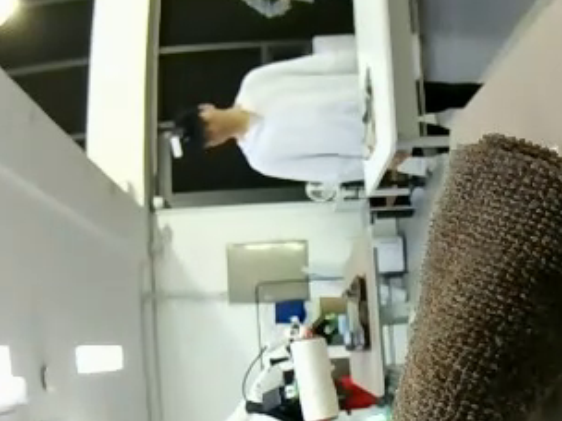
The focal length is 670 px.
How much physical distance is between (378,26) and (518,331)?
2027 millimetres

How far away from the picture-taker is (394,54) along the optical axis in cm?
192.5

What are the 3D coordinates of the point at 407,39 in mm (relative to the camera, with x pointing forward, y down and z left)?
(1927, -508, -357)

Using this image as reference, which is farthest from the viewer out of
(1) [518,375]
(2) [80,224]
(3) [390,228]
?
(3) [390,228]

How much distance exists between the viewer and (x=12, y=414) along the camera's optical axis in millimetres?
3113

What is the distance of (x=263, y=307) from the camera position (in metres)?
6.31

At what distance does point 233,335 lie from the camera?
245.85 inches

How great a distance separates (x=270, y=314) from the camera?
6.28 meters

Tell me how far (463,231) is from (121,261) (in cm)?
575.9

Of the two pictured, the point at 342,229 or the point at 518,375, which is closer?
the point at 518,375

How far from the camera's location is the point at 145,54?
21.808ft

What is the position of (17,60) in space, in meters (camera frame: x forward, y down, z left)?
(6.580, -1.593, 2.752)

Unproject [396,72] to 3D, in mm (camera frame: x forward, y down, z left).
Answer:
(1920, -403, -324)

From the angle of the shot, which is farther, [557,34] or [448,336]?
[557,34]

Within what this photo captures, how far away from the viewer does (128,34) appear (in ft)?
21.93

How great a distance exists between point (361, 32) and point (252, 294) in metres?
4.33

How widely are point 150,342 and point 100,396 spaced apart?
151.9cm

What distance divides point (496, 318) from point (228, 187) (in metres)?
6.58

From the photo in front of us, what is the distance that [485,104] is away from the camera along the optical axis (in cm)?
93.5

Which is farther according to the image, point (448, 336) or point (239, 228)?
point (239, 228)

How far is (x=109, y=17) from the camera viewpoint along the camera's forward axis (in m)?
6.71

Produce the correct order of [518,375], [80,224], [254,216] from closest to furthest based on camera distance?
[518,375] < [80,224] < [254,216]

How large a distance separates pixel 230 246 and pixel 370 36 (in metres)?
4.51
